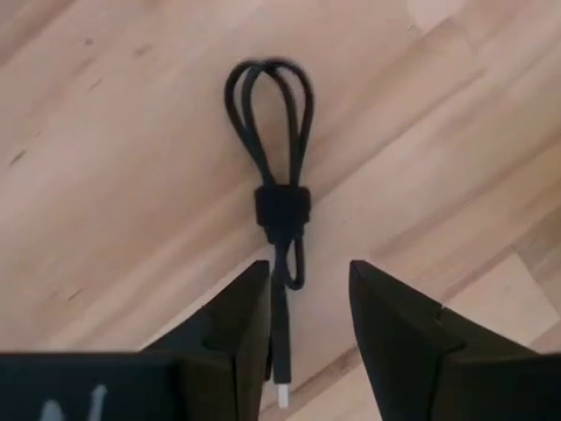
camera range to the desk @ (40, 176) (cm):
14.1
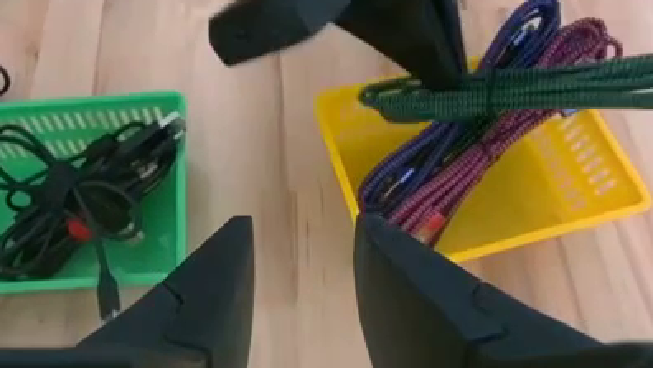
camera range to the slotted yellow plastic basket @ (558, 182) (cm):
35.2
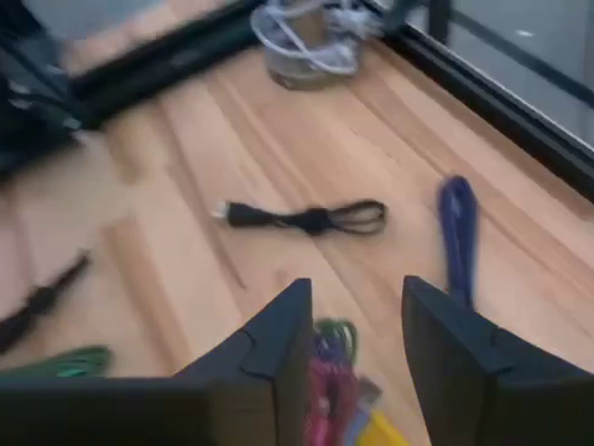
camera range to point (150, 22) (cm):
50.7
